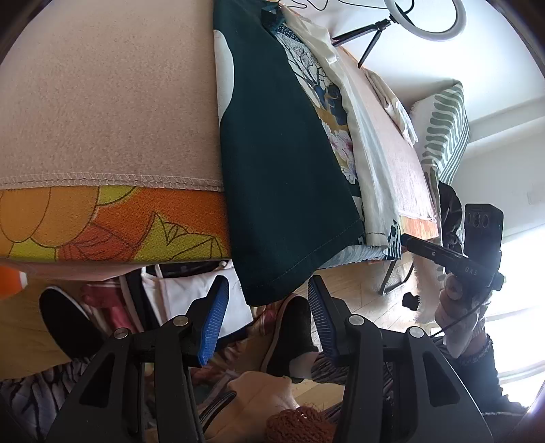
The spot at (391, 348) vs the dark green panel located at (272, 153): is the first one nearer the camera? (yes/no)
yes
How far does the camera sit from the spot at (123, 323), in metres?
0.307 m
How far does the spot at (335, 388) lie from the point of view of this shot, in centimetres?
63.6 cm
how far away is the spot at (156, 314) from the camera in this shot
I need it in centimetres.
34.5 cm
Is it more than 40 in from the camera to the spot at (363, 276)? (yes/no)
no
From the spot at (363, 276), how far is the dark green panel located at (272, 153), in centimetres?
87.4 cm
